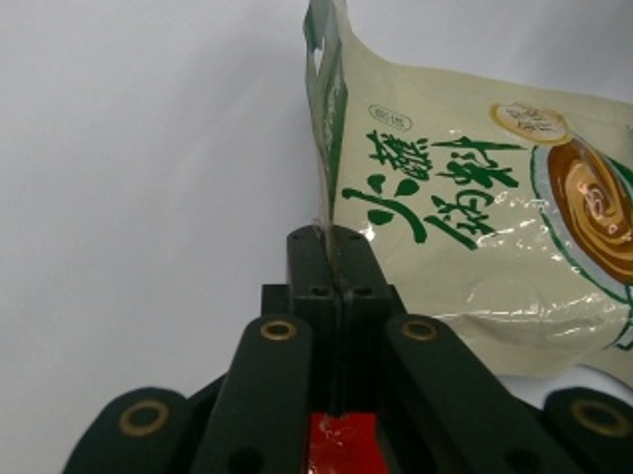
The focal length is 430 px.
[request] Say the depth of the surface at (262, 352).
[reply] 0.069m.
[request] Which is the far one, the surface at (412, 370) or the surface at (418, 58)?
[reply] The surface at (418, 58).
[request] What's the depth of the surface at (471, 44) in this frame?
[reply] 0.192m.
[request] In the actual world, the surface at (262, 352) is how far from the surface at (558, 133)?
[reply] 0.142m.
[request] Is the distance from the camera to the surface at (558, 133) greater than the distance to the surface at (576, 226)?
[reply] Yes.
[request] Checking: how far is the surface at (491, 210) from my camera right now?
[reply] 0.140m.
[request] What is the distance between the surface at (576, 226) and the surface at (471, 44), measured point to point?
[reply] 0.099m.
